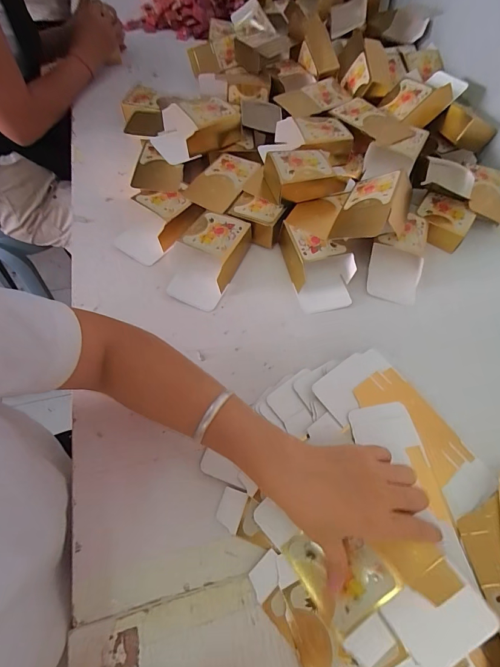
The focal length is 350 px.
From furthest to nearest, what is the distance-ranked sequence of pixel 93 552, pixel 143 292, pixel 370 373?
pixel 143 292 → pixel 370 373 → pixel 93 552

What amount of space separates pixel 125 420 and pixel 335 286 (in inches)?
12.67

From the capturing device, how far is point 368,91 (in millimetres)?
608

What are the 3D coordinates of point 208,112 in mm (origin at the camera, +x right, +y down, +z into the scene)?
(-66, -350, 553)

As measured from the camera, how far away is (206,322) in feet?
1.486

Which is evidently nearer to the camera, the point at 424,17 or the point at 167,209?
the point at 167,209

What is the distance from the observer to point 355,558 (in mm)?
298

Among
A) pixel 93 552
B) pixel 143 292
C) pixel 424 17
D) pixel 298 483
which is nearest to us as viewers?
pixel 298 483

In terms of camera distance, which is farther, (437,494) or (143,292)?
(143,292)

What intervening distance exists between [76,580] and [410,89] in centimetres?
80.7

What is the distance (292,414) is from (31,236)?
31.34 inches

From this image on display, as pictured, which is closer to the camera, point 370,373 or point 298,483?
point 298,483

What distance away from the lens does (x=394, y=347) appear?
440 mm

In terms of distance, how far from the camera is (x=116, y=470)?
351mm

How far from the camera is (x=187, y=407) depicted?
1.026ft

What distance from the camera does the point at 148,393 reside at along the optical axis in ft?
1.024

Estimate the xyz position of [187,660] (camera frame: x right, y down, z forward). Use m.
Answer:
(-0.049, 0.259, 0.277)

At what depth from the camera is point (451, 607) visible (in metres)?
0.273

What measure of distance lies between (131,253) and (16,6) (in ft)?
1.902

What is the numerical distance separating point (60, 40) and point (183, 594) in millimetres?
988

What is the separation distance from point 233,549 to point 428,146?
69.4 cm

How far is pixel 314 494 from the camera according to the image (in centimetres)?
27.6

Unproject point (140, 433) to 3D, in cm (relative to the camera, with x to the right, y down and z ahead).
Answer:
(-11.6, 10.6, 36.9)
